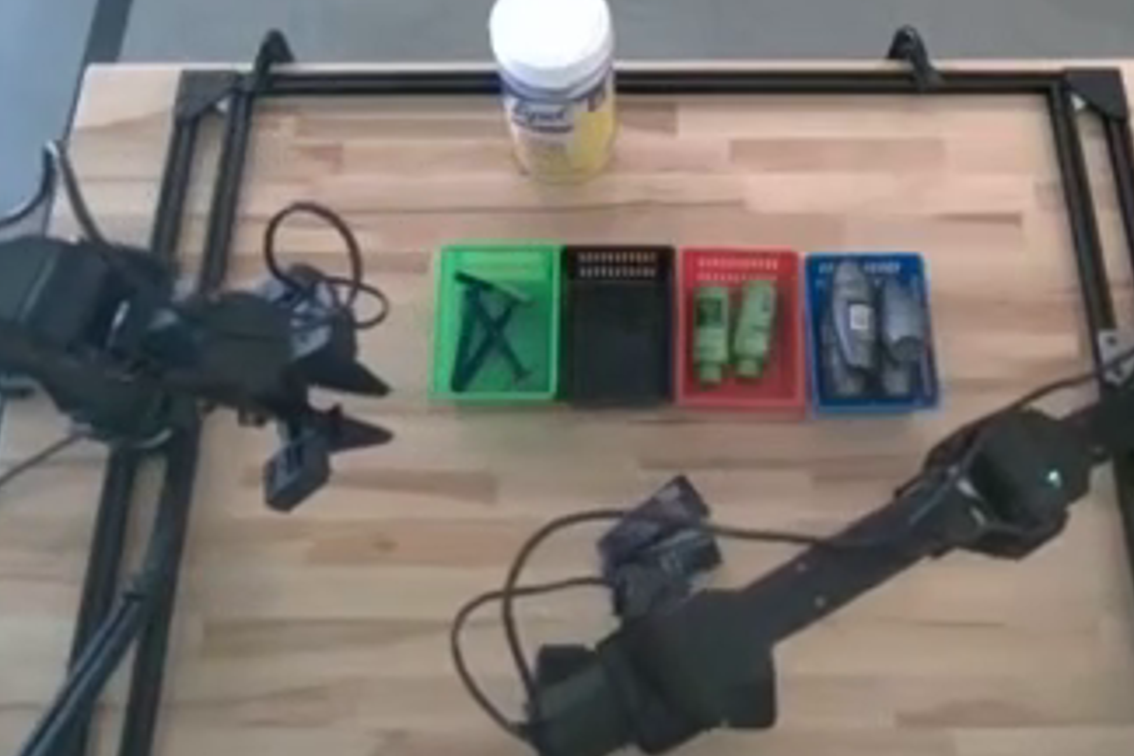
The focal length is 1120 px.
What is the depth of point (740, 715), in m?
0.849
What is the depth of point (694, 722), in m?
0.692
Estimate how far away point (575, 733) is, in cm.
72.2
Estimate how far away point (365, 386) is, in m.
0.869
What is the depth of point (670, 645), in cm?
69.8
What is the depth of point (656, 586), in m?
0.871
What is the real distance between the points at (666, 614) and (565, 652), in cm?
18.8
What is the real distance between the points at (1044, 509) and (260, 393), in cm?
53.1
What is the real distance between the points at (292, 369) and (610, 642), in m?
0.282
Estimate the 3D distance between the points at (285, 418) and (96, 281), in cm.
16.0
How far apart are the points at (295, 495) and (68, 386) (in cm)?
26.5
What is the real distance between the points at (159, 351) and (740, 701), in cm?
50.0
